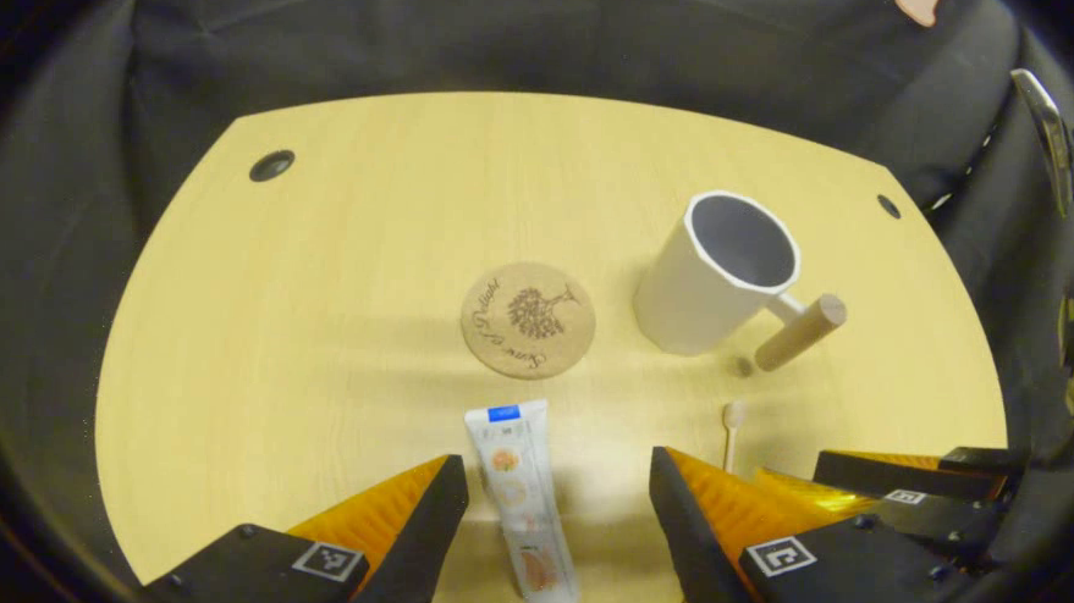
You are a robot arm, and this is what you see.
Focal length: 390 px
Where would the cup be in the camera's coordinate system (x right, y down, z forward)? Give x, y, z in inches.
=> 3.3, 0.0, 8.0
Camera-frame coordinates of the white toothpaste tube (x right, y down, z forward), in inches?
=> -0.9, 3.4, 8.4
